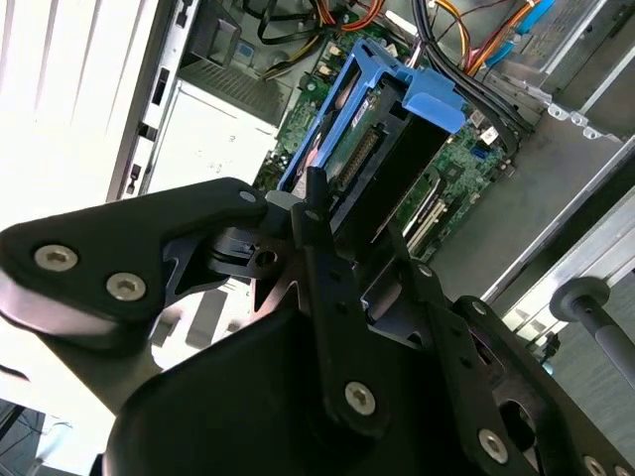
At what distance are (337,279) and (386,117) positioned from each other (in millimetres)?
62

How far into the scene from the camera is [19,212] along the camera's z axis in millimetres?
519

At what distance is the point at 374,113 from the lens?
130mm

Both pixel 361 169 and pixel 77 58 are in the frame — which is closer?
pixel 361 169

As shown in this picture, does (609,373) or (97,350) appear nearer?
(97,350)

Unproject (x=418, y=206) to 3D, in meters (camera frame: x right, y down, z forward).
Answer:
(0.105, -0.030, 0.406)

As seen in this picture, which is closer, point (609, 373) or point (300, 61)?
point (300, 61)

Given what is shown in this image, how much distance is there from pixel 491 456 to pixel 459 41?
1.380 ft

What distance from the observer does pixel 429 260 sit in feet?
1.71

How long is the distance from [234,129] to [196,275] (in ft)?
0.70

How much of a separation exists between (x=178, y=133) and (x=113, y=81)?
20.3 cm

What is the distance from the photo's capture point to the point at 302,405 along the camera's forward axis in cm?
6.7

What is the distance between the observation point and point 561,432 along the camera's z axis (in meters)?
0.09

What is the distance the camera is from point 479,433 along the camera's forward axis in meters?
0.07

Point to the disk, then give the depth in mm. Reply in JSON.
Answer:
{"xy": [382, 148], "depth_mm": 128}

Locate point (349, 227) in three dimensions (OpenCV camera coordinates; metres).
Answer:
(0.012, -0.003, 0.139)

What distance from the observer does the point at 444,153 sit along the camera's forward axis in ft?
1.46

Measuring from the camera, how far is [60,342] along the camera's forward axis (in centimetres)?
6.5
